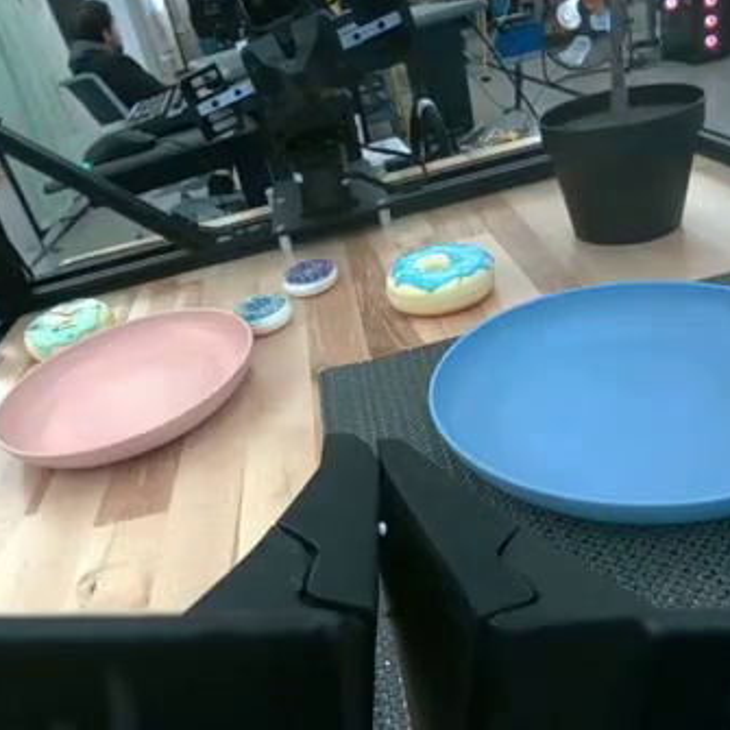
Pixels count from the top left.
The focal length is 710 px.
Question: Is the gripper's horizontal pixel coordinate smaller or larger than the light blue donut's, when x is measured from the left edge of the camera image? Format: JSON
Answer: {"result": "smaller"}

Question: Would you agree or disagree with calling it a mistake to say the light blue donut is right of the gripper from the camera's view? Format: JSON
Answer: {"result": "disagree"}

